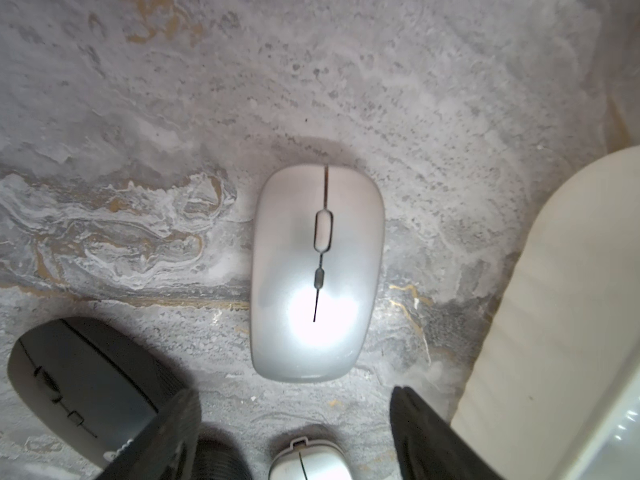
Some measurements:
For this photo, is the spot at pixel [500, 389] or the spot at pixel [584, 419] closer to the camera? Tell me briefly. The spot at pixel [584, 419] is closer.
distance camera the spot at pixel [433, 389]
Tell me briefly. The spot at pixel [433, 389] sits about 7.1 inches away.
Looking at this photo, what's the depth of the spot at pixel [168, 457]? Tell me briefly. Its depth is about 2.8 inches.
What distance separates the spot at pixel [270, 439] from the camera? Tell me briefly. Maybe 6.9 inches.
